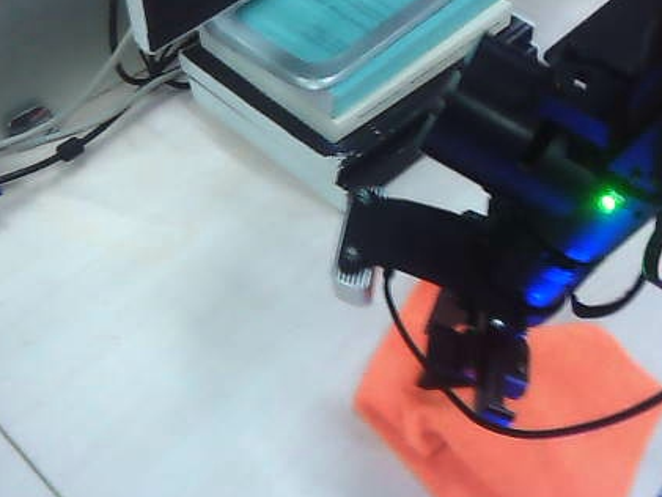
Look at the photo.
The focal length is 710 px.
[request] Which is closer to where the photo was taken from, the point at column 99, row 436 or the point at column 598, row 211? Reply in plain English.
[reply] Comparing the point at column 99, row 436 and the point at column 598, row 211, the smaller distance from the camera belongs to the point at column 598, row 211.
[request] Taking depth into account, what's the distance between the point at column 24, row 227 and the point at column 101, row 112? I need it in cm. A rough figure will do. Reply in plain English.
[reply] Measured point to point, the point at column 24, row 227 and the point at column 101, row 112 are 15 centimetres apart.
[request] Looking at this photo, what's the depth of the point at column 33, row 82? I need it in cm. A rough figure will do. Reply in plain English.
[reply] The distance between the camera and the point at column 33, row 82 comes out to 64 centimetres.
[request] Let me know whether the point at column 24, row 227 is farther from the camera than 100 centimetres. True or false?
[reply] false
[request] From this vantage point, how far off is the point at column 101, row 112? I need it in cm. A rough figure will do. Reply in plain English.
[reply] Looking through the camera, the point at column 101, row 112 is about 69 centimetres away.
[request] Estimate how far from the lens the point at column 244, row 184 is. I need it in cm. A rough figure will do. Reply in plain English.
[reply] Seen from the camera, the point at column 244, row 184 lies at a depth of 65 centimetres.
